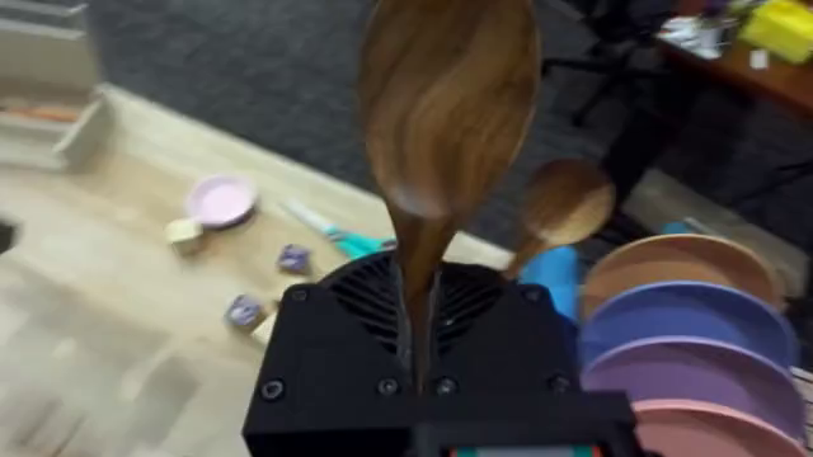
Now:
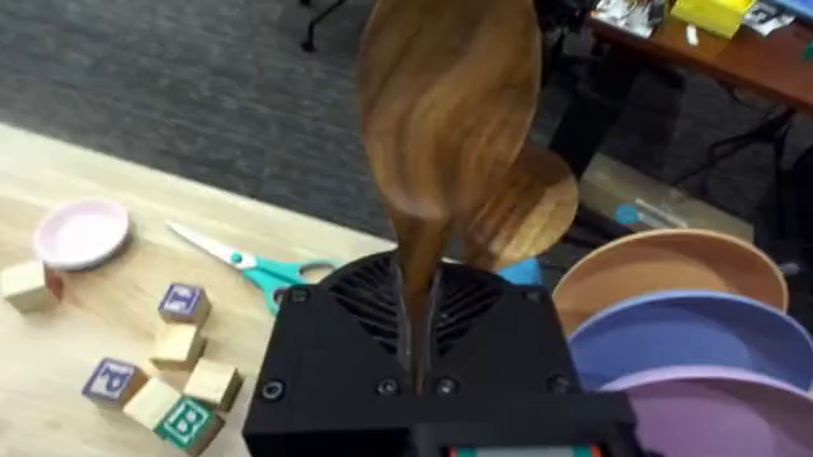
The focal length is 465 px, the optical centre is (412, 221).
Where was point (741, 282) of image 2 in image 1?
[744, 283]
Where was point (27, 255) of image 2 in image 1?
[180, 212]
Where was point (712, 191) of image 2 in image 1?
[770, 216]
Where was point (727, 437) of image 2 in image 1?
[713, 399]
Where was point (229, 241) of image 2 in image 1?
[327, 217]
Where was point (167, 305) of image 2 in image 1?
[282, 260]
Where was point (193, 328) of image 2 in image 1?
[302, 280]
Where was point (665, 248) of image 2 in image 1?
[681, 250]
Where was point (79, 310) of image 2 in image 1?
[218, 258]
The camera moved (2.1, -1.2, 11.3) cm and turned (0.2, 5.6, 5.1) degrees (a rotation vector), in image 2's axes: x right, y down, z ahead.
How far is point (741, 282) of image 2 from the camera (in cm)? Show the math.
Same point in image 1: (744, 283)
Lens distortion: small
Without the rotation = (744, 283) rotated by (-0.2, -5.6, -5.1) degrees = (684, 255)
Shift in x = 684 − 741 = -57 px
Pixels from centre = 684 − 412 = 272 px
Depth = (focal length × move right − pixels from centre × move ahead) ÷ shift = (465 × 2.1 − 272 × 11.3) ÷ (-57) = (976.5 − 3073.6) ÷ (-57) = -2097.1 ÷ (-57) = 36.8 cm
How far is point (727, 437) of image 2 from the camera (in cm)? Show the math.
Same point in image 1: (713, 399)
Lens distortion: small
Without the rotation = (713, 399) rotated by (-0.2, -5.6, -5.1) degrees = (666, 367)
Shift in y = 367 − 437 = -70 px
Pixels from centre = 367 − 221 = 146 px
Depth = (focal length × move down − pixels from centre × move ahead) ÷ shift = (465 × (-1.2) − 146 × 11.3) ÷ (-70) = (-558 − 1649.8) ÷ (-70) = -2207.8 ÷ (-70) = 31.5 cm
